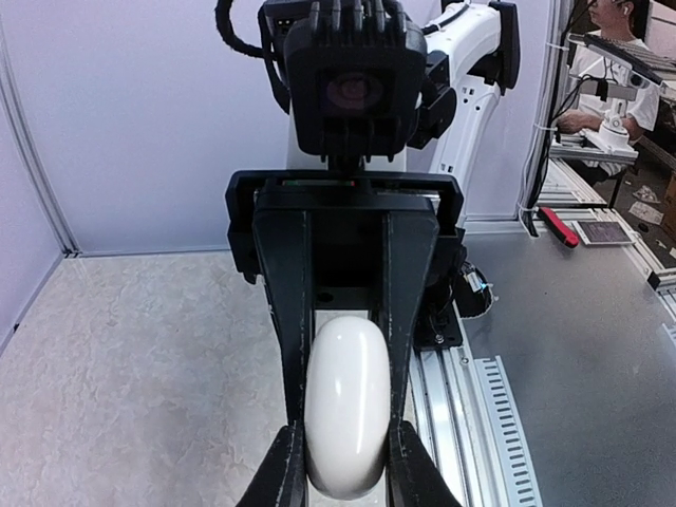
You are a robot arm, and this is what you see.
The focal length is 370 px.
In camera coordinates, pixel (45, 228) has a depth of 0.657m.
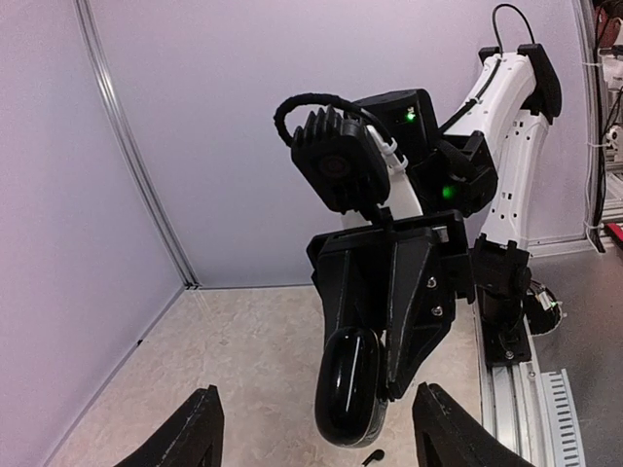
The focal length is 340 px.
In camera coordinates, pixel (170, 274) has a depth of 0.889m.
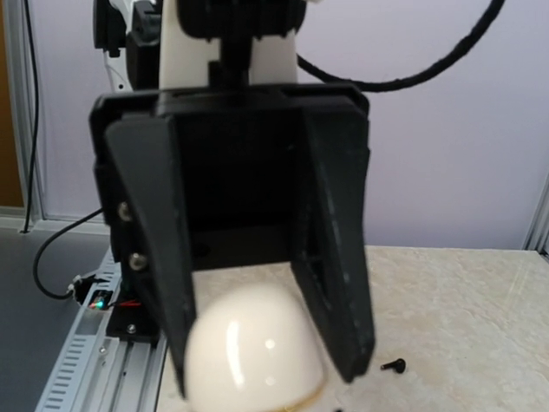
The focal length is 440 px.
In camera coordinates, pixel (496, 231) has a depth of 0.888m.
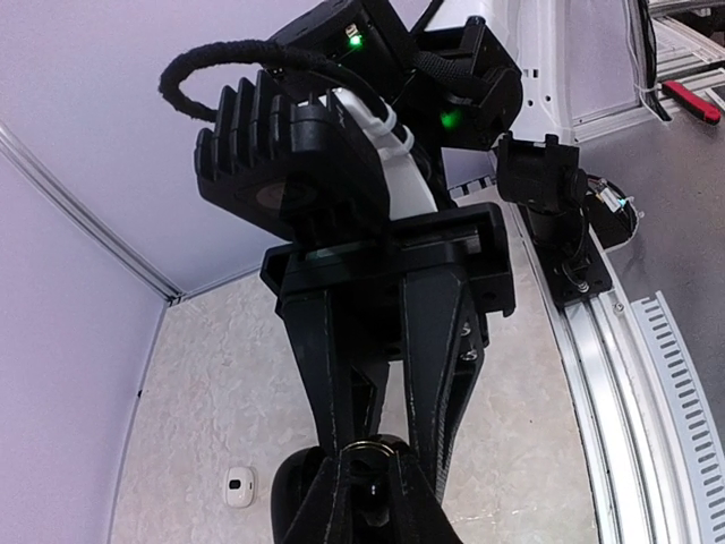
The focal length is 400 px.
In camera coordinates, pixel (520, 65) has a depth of 0.316m.
